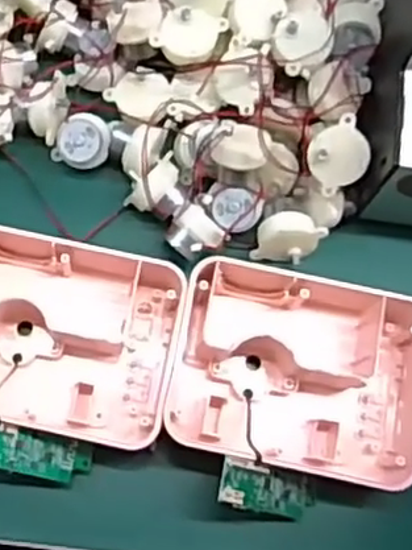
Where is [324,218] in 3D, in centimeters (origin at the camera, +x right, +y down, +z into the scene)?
(6.4, -3.2, 44.7)

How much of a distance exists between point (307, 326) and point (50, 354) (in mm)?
155

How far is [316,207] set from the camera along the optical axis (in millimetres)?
450

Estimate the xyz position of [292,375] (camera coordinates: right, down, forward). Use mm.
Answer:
(45, 53, 432)

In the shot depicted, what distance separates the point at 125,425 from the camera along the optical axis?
42.4 centimetres

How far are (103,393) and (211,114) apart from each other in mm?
169

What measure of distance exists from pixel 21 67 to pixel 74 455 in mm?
224

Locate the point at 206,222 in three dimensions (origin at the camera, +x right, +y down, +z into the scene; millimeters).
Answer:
(-1, -29, 436)

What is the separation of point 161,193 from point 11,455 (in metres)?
0.163

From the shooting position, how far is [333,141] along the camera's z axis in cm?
43.1

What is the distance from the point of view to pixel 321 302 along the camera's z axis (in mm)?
460

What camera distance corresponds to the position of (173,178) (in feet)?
1.455

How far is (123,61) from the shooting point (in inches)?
18.16

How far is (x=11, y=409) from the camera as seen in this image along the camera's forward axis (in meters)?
0.417

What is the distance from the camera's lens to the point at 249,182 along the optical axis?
0.444m

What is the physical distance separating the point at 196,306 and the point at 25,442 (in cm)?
11.3

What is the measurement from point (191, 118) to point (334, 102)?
0.263ft

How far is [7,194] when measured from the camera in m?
0.469
